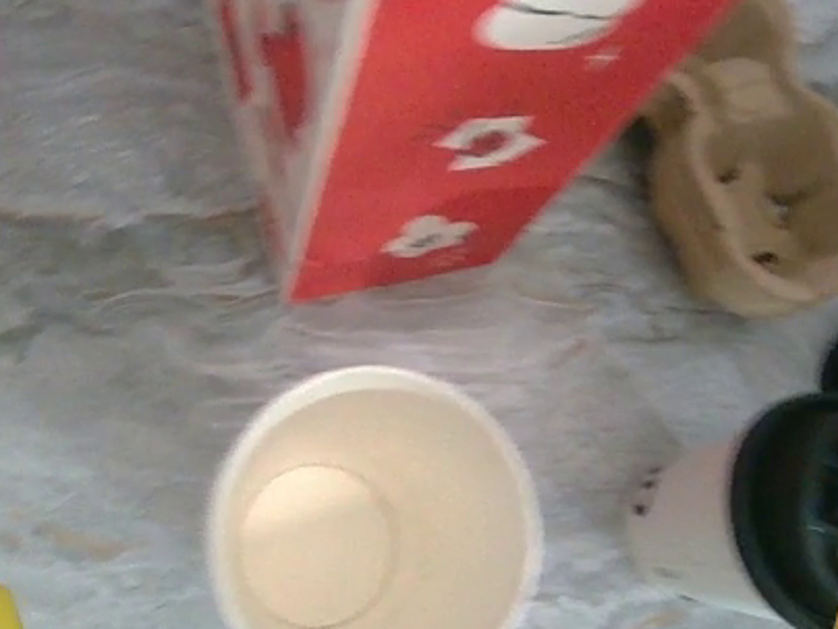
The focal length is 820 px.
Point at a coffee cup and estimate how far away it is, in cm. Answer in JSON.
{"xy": [374, 536], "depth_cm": 31.5}
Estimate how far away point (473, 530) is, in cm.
25.1
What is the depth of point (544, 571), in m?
0.369
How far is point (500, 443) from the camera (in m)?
0.229
